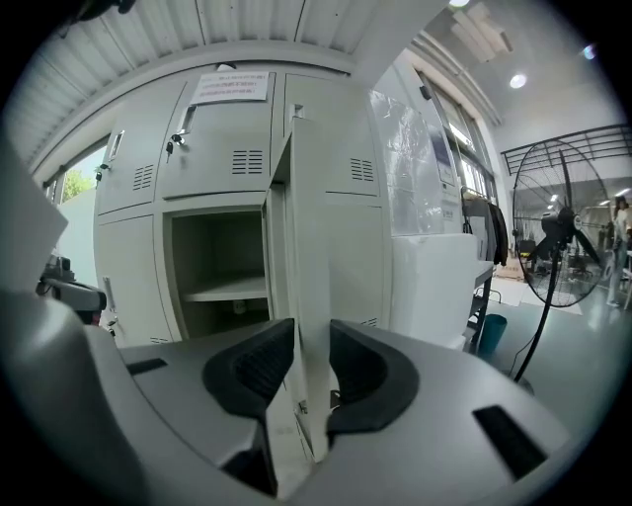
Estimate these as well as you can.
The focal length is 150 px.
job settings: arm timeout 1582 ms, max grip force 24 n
I'm wondering how far the door at pixel (307, 218) is from the shelf at pixel (229, 290). Give it in meters. approx. 0.386 m
What's the camera's distance to the surface at (325, 123), in meters? approx. 0.336 m
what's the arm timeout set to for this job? the arm timeout is set to 1582 ms.
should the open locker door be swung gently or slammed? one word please gently
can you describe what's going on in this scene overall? a gripper with black fingertips is up close to a bank of light grey metal lockers, one of them open. to the right is a bigger room with a black fan on a stand, some hanging clothes and a person in the background.
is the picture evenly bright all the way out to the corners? no, the corners fade to black around the round fisheye view.
